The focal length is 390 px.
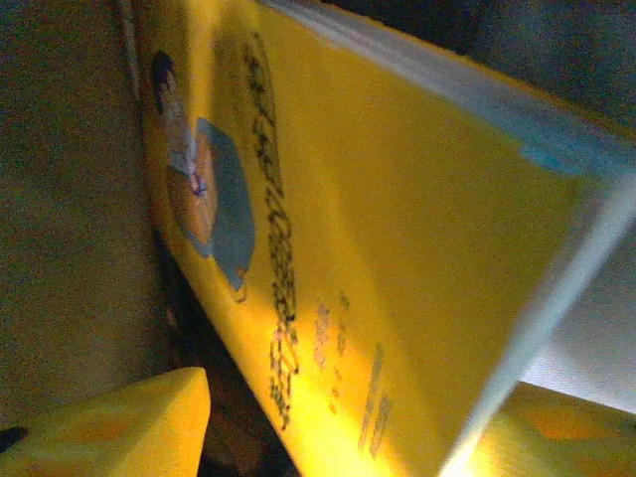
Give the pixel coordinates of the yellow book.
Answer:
[378, 229]

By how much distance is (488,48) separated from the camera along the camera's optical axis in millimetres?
94

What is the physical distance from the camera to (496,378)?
6.2 cm

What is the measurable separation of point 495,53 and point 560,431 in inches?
3.31

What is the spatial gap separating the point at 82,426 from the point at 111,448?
0.014m

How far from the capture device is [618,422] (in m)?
0.064

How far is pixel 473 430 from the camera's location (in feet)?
0.226

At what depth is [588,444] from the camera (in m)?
0.059

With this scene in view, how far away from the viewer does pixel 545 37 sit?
3.40 inches

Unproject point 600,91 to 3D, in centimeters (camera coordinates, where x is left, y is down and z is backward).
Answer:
(-6.0, -3.2, -8.2)

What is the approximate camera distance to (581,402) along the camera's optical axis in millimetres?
71

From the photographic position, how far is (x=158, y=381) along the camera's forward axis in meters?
0.083

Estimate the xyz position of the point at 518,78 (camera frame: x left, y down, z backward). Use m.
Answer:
(-0.047, -0.039, -0.091)

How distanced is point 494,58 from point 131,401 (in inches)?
4.35
